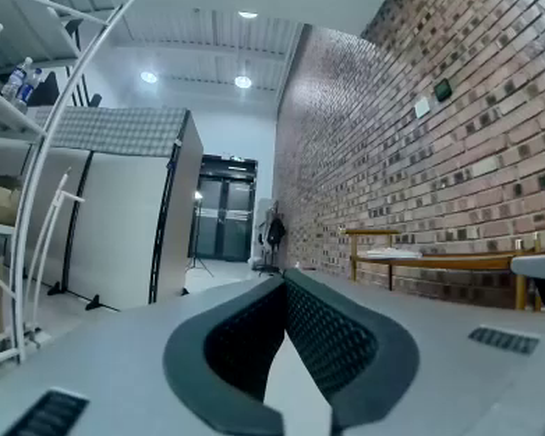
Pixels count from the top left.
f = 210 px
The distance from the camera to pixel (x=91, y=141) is 156.6 cm.
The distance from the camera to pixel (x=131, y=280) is 149.7 cm.
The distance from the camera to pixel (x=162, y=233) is 157.3 cm.
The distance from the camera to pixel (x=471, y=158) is 62.5 cm.
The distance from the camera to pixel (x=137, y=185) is 157.0 cm.
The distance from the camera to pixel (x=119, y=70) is 448.2 cm.
